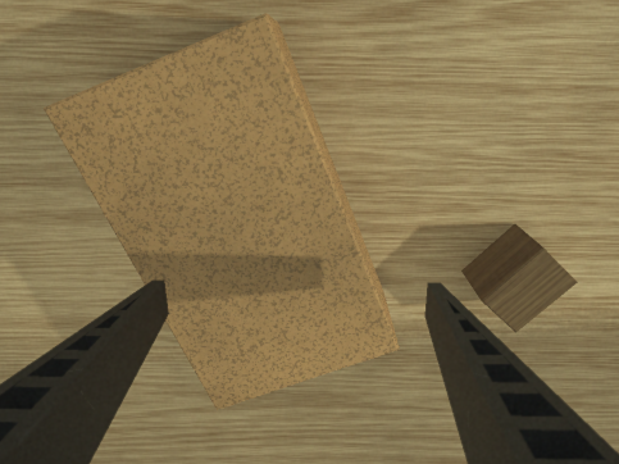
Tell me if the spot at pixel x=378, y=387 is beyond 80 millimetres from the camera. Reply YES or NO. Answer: YES
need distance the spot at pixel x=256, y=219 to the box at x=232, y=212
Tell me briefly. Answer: 8 millimetres
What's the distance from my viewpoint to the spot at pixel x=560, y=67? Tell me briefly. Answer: Close to 154 millimetres.
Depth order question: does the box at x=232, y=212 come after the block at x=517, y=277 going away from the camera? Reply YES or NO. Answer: NO
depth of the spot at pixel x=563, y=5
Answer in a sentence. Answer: It's roughly 147 millimetres from the lens.
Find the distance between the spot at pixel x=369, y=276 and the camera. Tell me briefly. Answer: 142 millimetres.
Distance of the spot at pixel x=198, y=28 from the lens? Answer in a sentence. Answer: The depth is 152 millimetres.
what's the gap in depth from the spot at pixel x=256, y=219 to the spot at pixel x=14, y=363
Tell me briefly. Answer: 70 millimetres behind.
